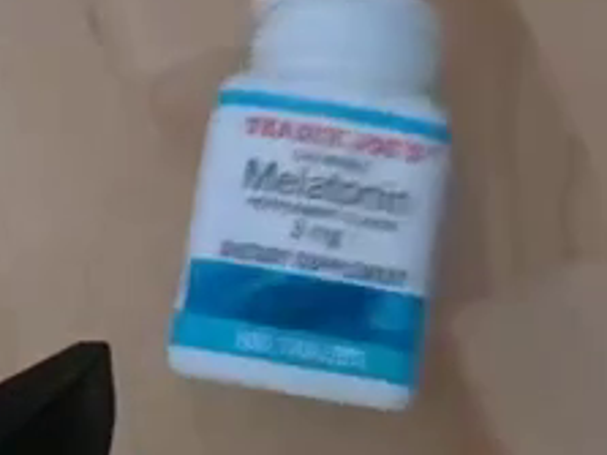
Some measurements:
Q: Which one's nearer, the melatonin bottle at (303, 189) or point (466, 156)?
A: the melatonin bottle at (303, 189)
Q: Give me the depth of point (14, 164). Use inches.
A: 8.5 inches
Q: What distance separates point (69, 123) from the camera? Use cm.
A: 21.8 centimetres
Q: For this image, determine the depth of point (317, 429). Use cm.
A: 20.7 centimetres
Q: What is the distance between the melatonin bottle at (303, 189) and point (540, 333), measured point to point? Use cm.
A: 7.9 centimetres
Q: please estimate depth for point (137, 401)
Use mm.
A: 208 millimetres
